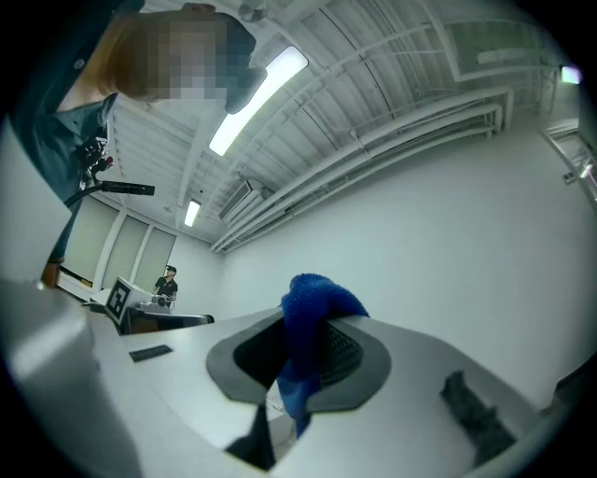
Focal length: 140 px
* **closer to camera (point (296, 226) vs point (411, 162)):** Point (411, 162)
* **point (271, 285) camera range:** 1.8 meters
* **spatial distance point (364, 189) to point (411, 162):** 0.5 meters
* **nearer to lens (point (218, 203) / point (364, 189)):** Point (364, 189)
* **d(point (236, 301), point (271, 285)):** 1.2 meters
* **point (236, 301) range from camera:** 2.5 meters
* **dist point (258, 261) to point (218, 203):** 1.3 meters
